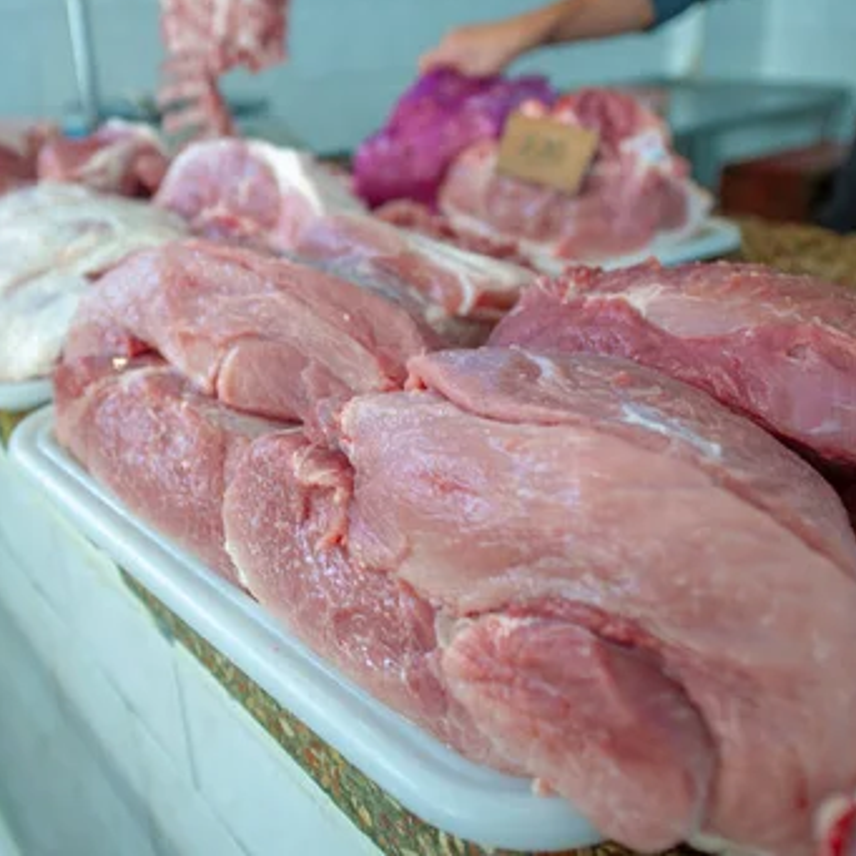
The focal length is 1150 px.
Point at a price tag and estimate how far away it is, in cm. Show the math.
Position in the image: (545, 151)
Edge pixels: (500, 144), (591, 159)
Apparent span = sqrt((591 - 500)^2 + (159 - 144)^2) = 92 px
Actual span ≈ 9.2 cm
Distance = focal length * actual span / apparent span = 1150 * 9.2 / 92 = 115.0 cm
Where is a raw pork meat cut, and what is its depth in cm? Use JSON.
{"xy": [834, 400], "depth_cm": 53.2}
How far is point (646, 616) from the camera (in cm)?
47.2
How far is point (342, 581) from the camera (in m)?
0.548
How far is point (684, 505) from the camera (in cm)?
47.5
